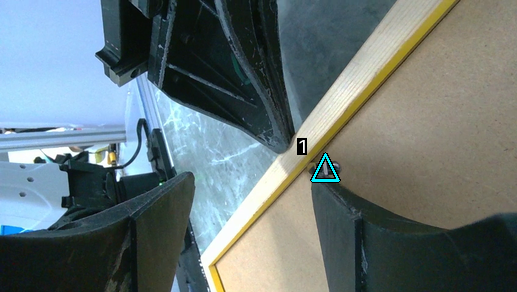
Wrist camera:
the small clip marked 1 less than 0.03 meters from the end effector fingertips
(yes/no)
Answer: no
